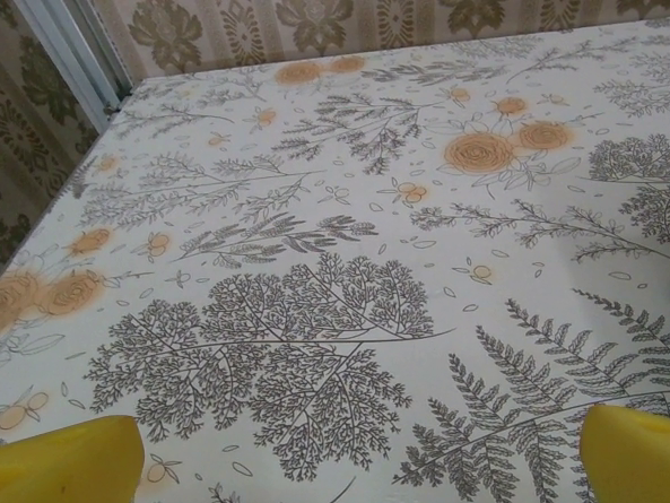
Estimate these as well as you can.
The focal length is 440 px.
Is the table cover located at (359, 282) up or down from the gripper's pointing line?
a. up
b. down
b
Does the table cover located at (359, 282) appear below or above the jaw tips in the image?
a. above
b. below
a
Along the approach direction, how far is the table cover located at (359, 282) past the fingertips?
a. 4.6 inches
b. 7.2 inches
a
